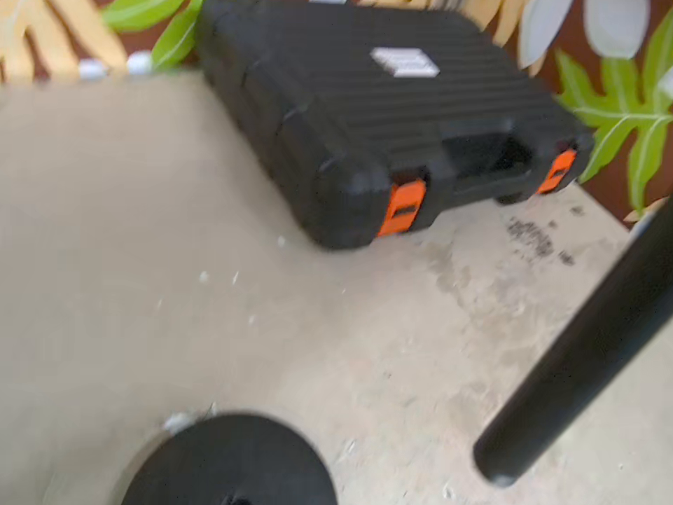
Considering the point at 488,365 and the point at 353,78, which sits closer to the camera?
the point at 488,365

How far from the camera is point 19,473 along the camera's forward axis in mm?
253

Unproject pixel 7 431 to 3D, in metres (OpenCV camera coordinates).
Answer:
(-0.174, 0.091, 0.266)

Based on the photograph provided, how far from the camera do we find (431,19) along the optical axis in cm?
60.3

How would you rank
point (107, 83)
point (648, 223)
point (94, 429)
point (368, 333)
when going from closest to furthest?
point (648, 223) → point (94, 429) → point (368, 333) → point (107, 83)

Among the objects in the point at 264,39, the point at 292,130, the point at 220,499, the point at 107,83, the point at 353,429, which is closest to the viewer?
the point at 220,499

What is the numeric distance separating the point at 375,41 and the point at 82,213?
321mm

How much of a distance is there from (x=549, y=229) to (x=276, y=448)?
1.283 feet

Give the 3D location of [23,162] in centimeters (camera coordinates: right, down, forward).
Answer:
(-23.2, -6.0, 39.4)

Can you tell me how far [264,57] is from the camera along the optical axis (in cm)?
43.3

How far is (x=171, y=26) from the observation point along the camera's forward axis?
0.539 metres

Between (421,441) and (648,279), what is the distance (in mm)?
253

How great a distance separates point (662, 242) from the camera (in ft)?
0.286

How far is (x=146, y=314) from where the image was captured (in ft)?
1.084

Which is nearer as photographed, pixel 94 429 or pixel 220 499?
pixel 220 499

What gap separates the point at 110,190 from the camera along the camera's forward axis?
396 millimetres

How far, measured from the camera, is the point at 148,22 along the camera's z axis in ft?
1.713

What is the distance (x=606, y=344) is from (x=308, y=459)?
0.710ft

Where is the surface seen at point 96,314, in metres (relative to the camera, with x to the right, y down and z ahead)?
(-0.153, 0.040, 0.324)

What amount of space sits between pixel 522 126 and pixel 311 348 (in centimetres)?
31.5

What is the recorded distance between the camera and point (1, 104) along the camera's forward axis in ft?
1.415

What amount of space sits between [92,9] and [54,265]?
0.262 m

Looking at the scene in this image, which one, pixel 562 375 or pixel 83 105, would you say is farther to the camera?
pixel 83 105
